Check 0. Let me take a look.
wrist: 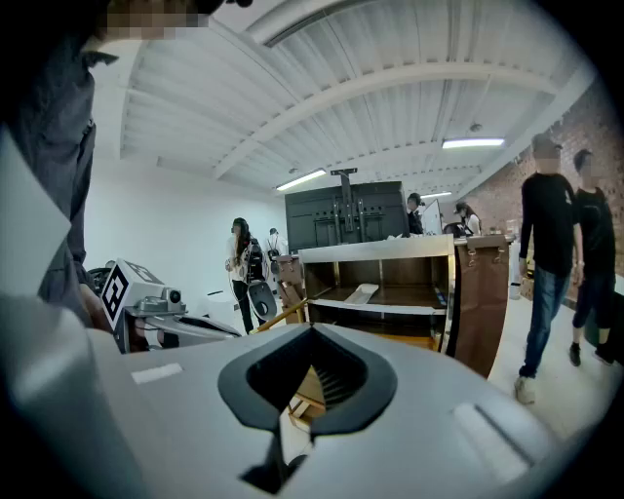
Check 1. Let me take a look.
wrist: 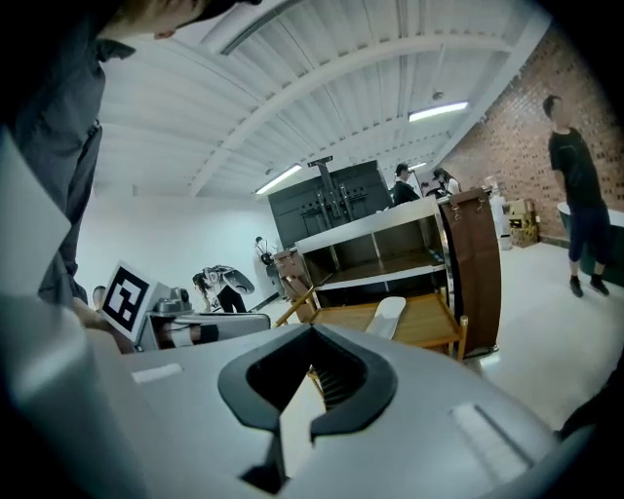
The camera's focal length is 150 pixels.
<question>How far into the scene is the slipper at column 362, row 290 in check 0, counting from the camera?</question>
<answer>80 cm.</answer>
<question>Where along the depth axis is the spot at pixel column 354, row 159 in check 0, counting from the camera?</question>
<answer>291 cm.</answer>
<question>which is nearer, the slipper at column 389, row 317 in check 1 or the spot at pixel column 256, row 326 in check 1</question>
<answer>The spot at pixel column 256, row 326 in check 1.</answer>
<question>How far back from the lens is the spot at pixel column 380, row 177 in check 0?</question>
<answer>378 cm.</answer>
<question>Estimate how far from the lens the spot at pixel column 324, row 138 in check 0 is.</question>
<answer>217 cm.</answer>
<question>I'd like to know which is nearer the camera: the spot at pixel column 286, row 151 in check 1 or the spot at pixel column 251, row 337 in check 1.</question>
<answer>The spot at pixel column 251, row 337 in check 1.</answer>
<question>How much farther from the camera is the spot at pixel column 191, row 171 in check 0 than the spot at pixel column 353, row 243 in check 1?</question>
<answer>102 cm.</answer>
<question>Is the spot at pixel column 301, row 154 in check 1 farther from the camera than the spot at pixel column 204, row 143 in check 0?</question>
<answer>Yep.</answer>
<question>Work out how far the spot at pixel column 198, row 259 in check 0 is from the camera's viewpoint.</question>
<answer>226 cm.</answer>
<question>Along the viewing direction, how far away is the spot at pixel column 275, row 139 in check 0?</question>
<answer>205 cm.</answer>
